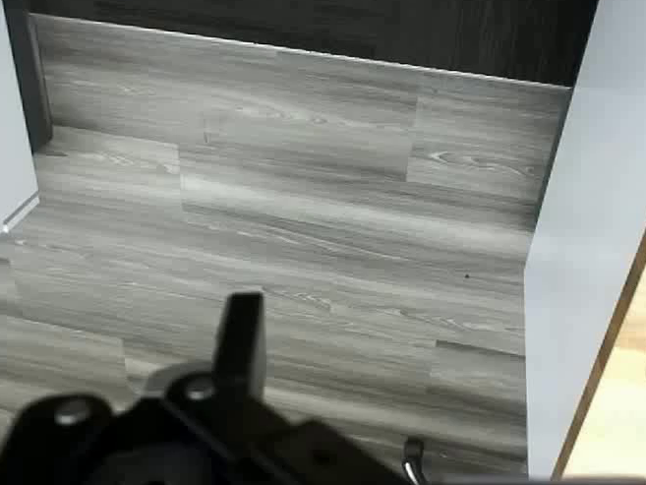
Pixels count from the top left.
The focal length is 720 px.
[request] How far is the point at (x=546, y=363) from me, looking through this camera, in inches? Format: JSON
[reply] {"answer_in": 42.4}
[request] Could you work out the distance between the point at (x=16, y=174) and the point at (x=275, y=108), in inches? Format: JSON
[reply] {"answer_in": 23.8}
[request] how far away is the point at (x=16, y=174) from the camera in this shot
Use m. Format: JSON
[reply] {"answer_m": 1.630}
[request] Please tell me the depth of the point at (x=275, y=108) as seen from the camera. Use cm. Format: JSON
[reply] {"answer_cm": 159.7}
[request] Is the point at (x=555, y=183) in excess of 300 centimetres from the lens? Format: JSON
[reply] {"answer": false}
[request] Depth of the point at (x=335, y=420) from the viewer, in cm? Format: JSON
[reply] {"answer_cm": 213.8}
